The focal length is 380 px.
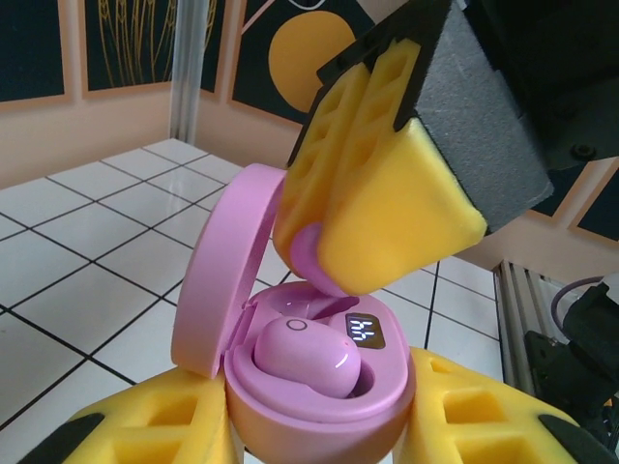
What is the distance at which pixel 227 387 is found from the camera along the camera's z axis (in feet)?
0.22

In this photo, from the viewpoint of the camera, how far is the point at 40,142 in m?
0.56

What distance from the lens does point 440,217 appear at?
87 millimetres

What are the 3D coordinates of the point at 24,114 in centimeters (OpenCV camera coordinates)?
(-39.3, -16.6, 52.6)

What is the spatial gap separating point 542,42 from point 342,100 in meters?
0.06

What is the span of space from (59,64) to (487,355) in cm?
71.6

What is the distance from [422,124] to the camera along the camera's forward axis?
0.08 metres

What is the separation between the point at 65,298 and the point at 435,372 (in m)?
0.43

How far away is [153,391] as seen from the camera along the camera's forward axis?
2.72 inches

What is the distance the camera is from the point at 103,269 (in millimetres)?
446

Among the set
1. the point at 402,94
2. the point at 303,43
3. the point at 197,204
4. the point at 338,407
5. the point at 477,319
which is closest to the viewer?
the point at 338,407

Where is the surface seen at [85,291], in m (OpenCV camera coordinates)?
(-0.241, 0.062, 0.412)

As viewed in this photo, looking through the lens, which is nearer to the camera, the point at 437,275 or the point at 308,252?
the point at 308,252

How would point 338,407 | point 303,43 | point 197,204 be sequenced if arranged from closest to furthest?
point 338,407 < point 197,204 < point 303,43

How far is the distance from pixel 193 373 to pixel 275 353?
2.0 centimetres

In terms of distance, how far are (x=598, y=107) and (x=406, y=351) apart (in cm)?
8.6

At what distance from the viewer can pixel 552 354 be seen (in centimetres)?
51.2

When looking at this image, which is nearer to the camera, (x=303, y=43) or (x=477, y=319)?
(x=477, y=319)

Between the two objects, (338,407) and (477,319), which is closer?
(338,407)

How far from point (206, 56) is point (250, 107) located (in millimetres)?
134

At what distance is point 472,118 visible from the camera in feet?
0.30

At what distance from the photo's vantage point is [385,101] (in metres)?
0.10

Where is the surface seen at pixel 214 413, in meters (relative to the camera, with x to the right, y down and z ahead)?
(-0.015, 0.029, 0.062)
